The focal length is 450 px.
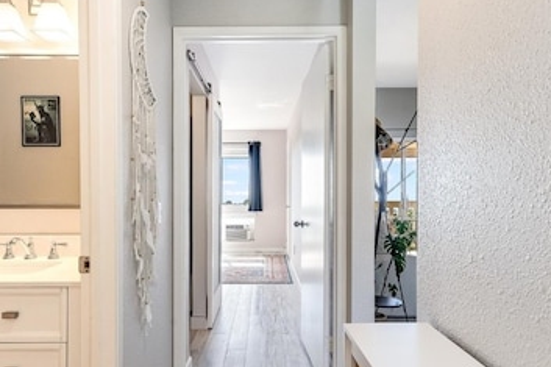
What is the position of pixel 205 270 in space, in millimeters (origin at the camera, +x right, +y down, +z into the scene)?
(-621, 769, 3914)

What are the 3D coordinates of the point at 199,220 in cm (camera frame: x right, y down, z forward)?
(-69, 34, 400)

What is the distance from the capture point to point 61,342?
1.59m

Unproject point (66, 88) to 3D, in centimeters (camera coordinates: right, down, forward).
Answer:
(-102, -46, 215)

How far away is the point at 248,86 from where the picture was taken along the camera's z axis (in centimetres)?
506

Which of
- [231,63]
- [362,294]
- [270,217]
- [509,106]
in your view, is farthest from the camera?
[270,217]

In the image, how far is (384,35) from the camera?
392 centimetres

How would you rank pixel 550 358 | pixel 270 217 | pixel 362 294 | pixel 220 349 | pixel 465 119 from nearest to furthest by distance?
pixel 550 358
pixel 465 119
pixel 362 294
pixel 220 349
pixel 270 217

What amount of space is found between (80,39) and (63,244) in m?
1.07

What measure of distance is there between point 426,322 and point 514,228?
1.62 feet

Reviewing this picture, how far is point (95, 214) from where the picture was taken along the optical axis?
144 cm

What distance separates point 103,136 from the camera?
1.45 metres

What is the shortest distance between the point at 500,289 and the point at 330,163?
178 cm

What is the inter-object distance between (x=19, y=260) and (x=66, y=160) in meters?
0.51

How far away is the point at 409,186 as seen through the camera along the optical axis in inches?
220

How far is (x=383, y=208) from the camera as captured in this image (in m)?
4.19

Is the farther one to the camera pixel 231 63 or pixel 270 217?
pixel 270 217

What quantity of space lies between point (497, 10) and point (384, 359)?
732 millimetres

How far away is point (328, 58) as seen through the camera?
8.74 feet

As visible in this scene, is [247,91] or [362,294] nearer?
[362,294]

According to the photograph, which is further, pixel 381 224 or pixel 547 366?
pixel 381 224

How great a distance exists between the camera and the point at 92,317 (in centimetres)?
143

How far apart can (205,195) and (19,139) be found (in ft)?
6.43
